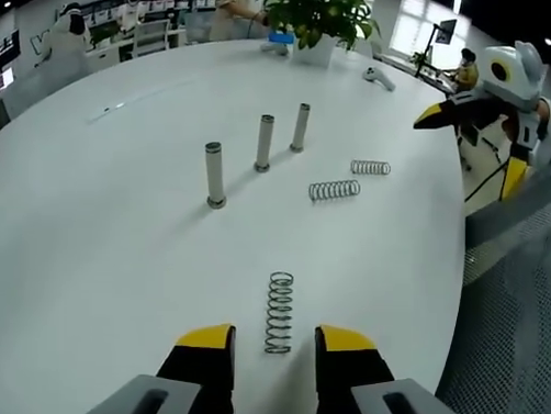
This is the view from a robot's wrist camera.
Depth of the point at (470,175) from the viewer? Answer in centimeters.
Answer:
approximately 210.5 centimeters
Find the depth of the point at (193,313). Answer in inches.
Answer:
approximately 5.2 inches
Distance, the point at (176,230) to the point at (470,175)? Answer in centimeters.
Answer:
approximately 318.3 centimeters
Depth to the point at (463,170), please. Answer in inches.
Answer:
approximately 83.6 inches
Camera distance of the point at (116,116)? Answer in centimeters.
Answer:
approximately 31.1 centimeters
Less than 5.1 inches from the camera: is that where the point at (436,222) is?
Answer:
nope
